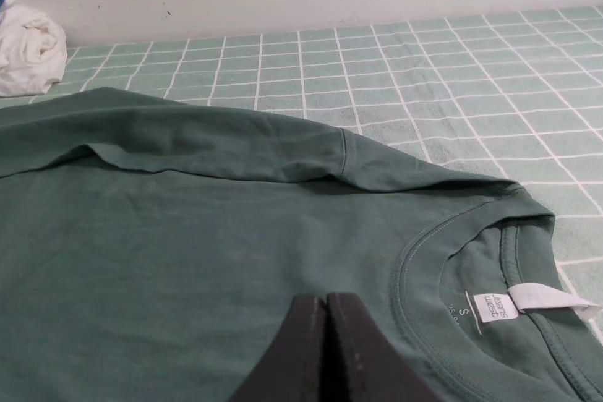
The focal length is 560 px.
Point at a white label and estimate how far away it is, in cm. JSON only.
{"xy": [495, 303], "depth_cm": 31.1}
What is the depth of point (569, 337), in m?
0.29
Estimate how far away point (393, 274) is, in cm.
34.2
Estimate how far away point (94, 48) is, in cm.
74.2
